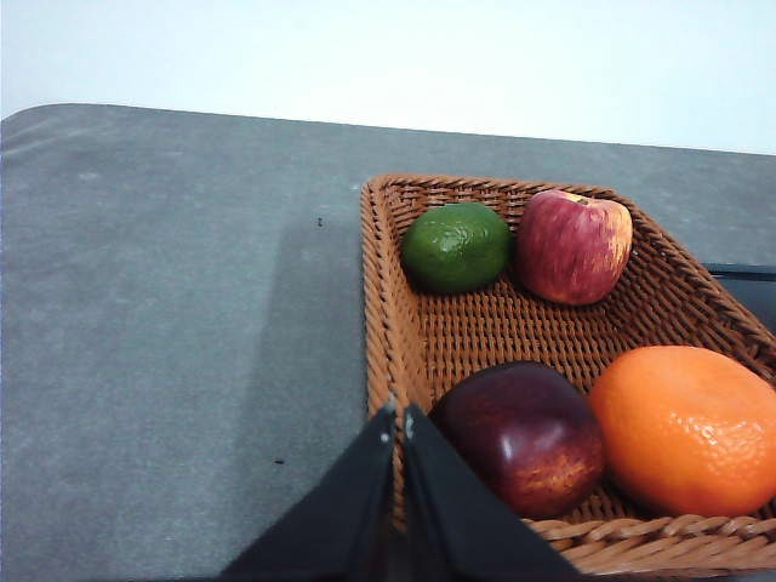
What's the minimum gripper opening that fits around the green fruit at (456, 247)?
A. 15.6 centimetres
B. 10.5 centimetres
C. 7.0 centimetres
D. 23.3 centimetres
C

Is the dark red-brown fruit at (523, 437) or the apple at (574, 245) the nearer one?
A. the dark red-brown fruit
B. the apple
A

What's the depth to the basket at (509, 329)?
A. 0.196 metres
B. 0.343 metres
B

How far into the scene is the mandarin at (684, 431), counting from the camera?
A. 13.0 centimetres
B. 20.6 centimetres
B

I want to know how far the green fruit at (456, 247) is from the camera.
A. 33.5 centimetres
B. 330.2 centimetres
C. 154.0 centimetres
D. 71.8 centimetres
A

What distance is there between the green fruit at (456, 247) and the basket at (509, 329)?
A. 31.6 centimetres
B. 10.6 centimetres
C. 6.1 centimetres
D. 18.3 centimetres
C

